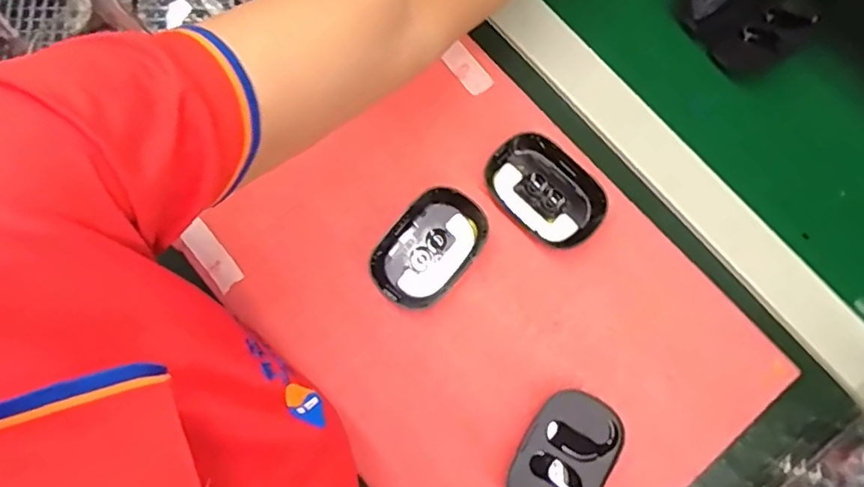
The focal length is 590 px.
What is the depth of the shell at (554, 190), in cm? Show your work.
Edge pixels: (498, 148), (591, 234)
True span ≈ 9.1 cm
Span in the image = √((591 - 498)² + (234 - 148)²) = 127 px
Depth = focal length · true span / span in the image = 590 · 9.1 / 127 = 42.3 cm
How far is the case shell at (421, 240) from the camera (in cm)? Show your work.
Edge pixels: (470, 199), (388, 298)
True span ≈ 9.2 cm
Span in the image = √((470 - 388)² + (298 - 199)²) = 129 px
Depth = focal length · true span / span in the image = 590 · 9.2 / 129 = 42.1 cm
